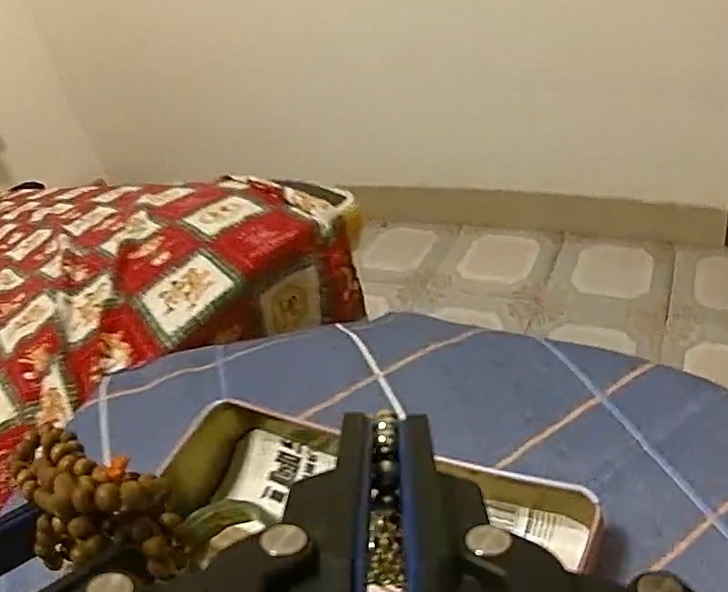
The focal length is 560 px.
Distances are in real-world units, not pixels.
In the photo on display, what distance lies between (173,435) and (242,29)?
1.402 m

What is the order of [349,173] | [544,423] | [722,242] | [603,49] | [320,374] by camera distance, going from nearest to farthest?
[544,423]
[320,374]
[603,49]
[722,242]
[349,173]

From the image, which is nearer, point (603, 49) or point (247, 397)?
point (247, 397)

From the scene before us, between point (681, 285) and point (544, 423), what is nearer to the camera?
point (544, 423)

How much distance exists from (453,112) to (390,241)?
0.420m

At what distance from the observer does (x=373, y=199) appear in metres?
1.629

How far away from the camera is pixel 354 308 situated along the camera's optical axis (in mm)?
607

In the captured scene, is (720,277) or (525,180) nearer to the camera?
(720,277)

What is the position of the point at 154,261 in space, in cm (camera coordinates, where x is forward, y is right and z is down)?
(52.7, -20.7, -3.4)

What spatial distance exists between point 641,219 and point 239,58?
1.191 metres

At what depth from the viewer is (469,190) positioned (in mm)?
1446

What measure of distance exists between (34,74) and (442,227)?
5.815ft

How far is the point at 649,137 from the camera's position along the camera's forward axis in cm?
110.5

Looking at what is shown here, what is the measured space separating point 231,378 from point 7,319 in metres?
0.357

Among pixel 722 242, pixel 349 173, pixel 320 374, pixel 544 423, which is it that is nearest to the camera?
pixel 544 423

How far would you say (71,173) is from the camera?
219.7 cm

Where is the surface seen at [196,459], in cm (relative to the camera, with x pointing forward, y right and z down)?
(27.0, -8.6, 8.4)

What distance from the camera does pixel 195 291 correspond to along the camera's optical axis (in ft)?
1.554

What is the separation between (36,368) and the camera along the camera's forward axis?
43.1 centimetres

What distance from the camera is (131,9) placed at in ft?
5.086

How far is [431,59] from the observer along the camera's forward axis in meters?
1.245

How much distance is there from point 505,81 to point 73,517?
125.7 centimetres

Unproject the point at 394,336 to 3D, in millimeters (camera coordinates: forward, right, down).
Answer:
(345, 19, 25)
